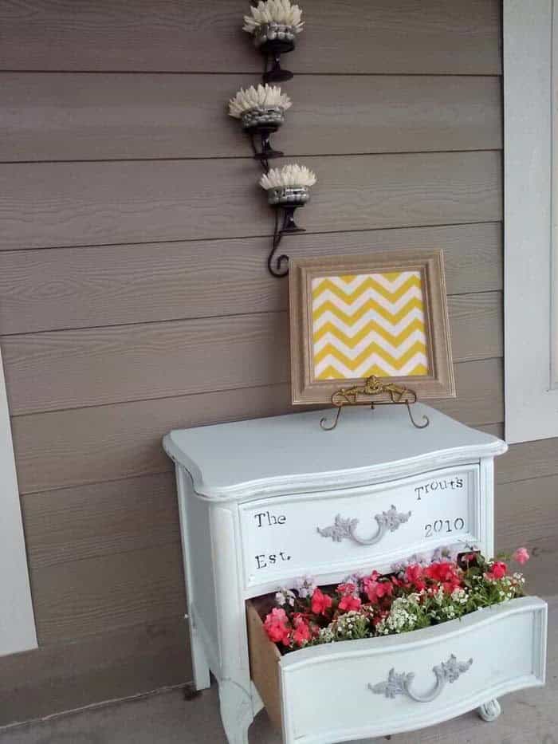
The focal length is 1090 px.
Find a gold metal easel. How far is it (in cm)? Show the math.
Pixel: (368, 399)
Opposite edges: (332, 401), (416, 398)
Size in pixels = √((416 - 332)² + (401 - 398)²) = 84 px
True size ≈ 18.0 cm
Depth = focal length × true size / size in pixels = 1090 × 18.0 / 84 = 233.6 cm
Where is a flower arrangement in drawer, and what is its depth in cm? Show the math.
Pixel: (393, 600)
Opposite edges: (264, 627), (520, 574)
Size in pixels = √((520 - 264)² + (627 - 574)²) = 261 px
True size ≈ 49.0 cm
Depth = focal length × true size / size in pixels = 1090 × 49.0 / 261 = 204.6 cm
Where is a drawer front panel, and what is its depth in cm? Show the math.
Pixel: (359, 525)
Opposite edges: (242, 549), (479, 503)
Size in pixels = √((479 - 242)² + (549 - 503)²) = 241 px
True size ≈ 46.9 cm
Depth = focal length × true size / size in pixels = 1090 × 46.9 / 241 = 212.1 cm
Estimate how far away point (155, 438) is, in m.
2.424
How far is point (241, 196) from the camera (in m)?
2.389
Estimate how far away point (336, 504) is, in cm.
210.4
